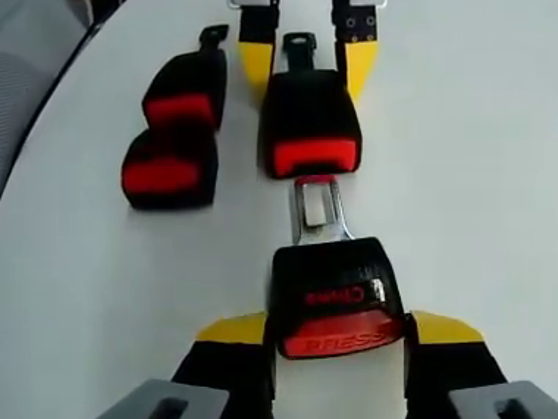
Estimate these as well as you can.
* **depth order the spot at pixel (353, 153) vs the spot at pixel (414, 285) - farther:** spot at pixel (353, 153)
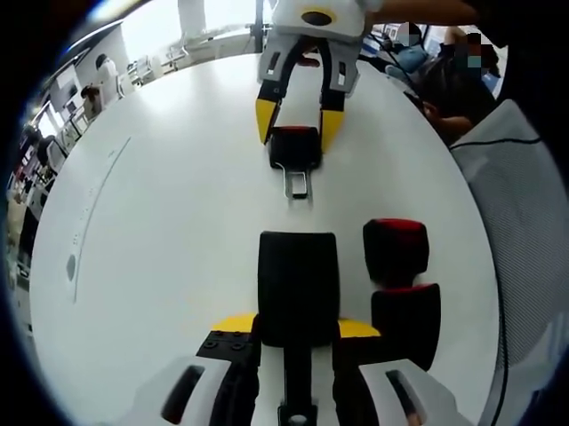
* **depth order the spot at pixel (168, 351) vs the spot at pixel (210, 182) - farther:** spot at pixel (210, 182)
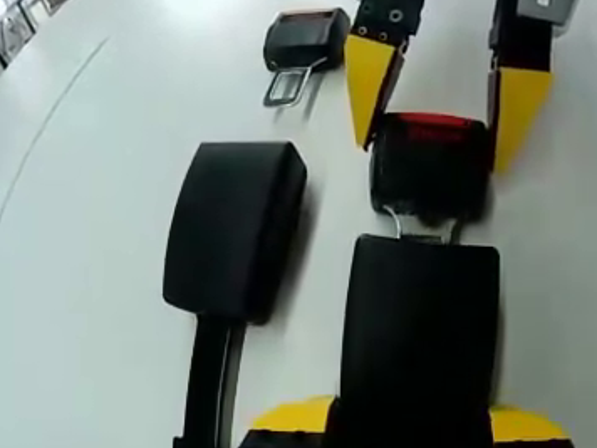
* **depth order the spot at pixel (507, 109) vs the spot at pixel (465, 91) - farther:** spot at pixel (465, 91)
